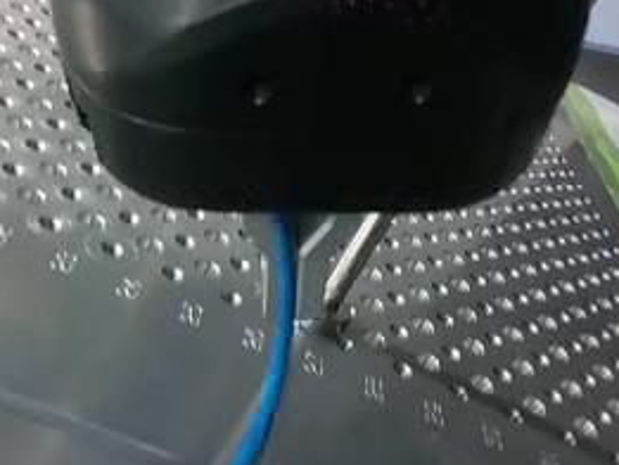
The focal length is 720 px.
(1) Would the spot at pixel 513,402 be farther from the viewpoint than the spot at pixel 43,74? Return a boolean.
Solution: false
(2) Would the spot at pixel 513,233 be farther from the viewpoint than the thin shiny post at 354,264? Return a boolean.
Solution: true
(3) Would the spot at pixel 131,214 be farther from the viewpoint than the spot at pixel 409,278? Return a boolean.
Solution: false
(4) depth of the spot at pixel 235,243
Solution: 24.9 centimeters
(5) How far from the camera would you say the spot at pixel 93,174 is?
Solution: 24.6 centimeters
